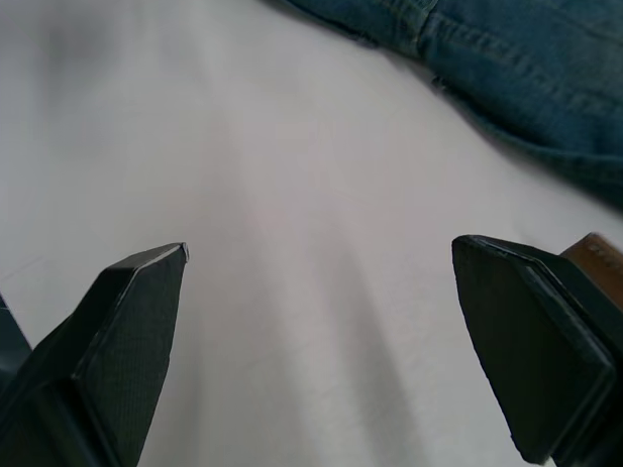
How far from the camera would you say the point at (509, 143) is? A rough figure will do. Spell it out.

twenty-two centimetres

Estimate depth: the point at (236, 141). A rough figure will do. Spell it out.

twenty-four centimetres

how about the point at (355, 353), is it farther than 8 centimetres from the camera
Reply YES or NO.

YES

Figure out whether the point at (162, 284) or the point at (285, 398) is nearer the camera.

the point at (162, 284)

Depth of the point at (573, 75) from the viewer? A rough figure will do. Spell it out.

twenty-three centimetres

